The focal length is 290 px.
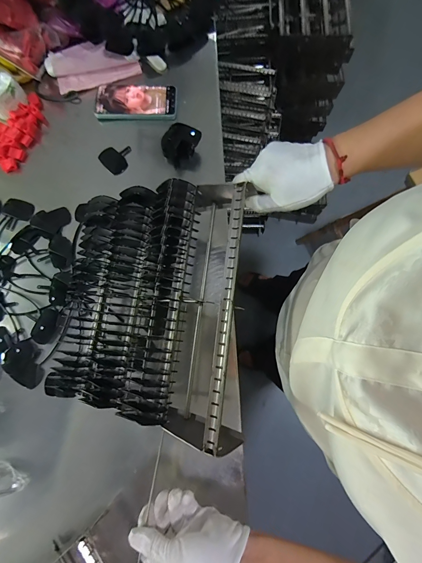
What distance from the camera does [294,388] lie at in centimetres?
30.4

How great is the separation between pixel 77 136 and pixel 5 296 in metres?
0.338

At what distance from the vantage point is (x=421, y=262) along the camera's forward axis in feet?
0.584

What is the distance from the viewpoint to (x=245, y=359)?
123.1 cm

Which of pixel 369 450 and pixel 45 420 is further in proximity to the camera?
pixel 45 420

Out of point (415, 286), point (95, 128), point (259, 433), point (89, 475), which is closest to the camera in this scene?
point (415, 286)

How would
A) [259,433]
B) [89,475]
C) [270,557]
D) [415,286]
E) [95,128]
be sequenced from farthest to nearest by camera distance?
[259,433]
[95,128]
[89,475]
[270,557]
[415,286]

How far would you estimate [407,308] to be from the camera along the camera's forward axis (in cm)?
18.6

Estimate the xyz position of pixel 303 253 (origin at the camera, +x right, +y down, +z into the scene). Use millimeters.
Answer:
(445, -134, 1373)

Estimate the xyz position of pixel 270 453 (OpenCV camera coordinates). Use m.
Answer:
(0.230, 0.662, 1.099)

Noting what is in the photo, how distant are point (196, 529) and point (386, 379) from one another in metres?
0.275

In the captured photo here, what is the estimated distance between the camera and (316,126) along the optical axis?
1324 millimetres

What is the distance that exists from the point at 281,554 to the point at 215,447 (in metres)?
0.124

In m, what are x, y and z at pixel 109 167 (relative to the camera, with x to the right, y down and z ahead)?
(-0.195, -0.219, 0.548)

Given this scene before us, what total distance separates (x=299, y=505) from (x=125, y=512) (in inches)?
31.73

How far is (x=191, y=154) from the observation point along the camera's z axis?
1.774 ft

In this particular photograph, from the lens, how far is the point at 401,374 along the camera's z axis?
0.190 metres

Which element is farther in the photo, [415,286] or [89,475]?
[89,475]

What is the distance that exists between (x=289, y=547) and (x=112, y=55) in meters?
0.852

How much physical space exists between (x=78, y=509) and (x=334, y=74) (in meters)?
1.480

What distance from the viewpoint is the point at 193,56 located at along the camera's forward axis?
0.609 meters

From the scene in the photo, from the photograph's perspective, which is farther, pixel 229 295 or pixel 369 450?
pixel 229 295

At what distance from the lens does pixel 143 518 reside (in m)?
0.324
